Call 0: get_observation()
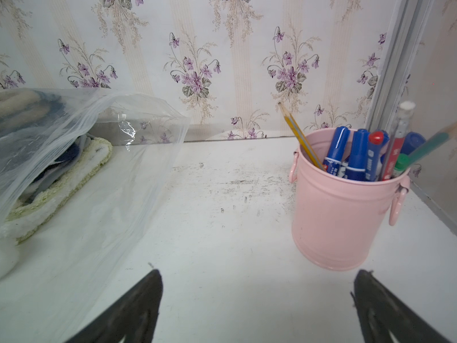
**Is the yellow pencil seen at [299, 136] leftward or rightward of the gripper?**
right

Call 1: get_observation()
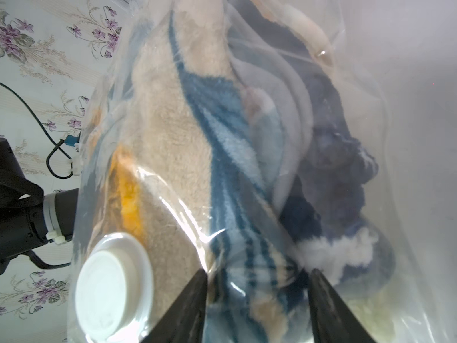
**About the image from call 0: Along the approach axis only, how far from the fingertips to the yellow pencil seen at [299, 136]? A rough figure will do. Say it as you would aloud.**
twelve centimetres

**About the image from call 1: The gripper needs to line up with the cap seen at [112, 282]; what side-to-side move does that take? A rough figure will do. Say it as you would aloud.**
left seven centimetres

